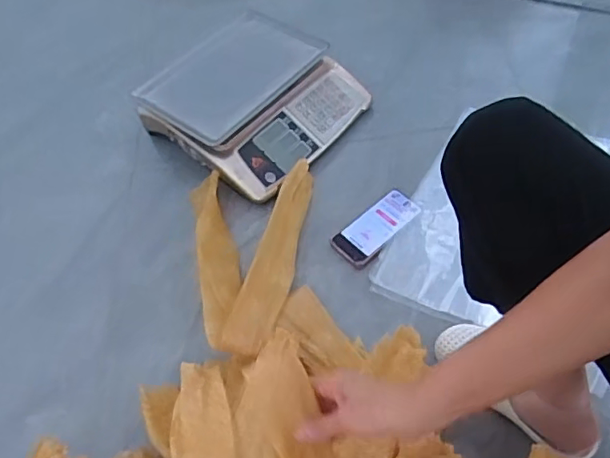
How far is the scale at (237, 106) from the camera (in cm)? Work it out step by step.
Opposite edges: (193, 158), (327, 42)
True size parallel to the image plane ≈ 35.1 cm
Apparent size = √((327 - 193)² + (158 - 42)²) = 177 px
Focal length ≈ 540 px
Distance = focal length · true size / apparent size = 540 · 35.1 / 177 = 107.1 cm
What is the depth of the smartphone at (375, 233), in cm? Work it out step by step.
Opposite edges: (342, 257), (411, 200)
True size parallel to the image plane ≈ 15.5 cm
Apparent size = √((411 - 342)² + (257 - 200)²) = 89 px
Distance = focal length · true size / apparent size = 540 · 15.5 / 89 = 94.0 cm
